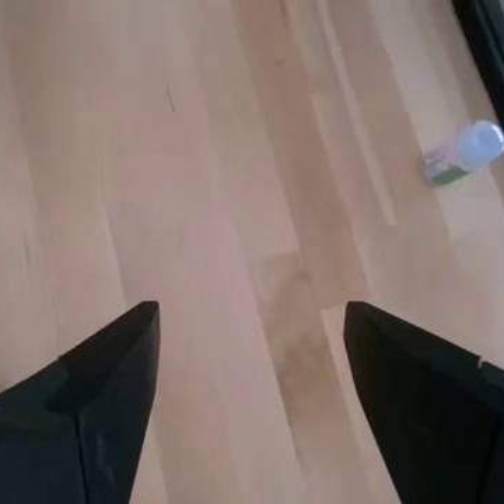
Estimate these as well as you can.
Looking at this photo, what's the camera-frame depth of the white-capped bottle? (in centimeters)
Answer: 35.9
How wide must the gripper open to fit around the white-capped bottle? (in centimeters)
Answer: 3.0
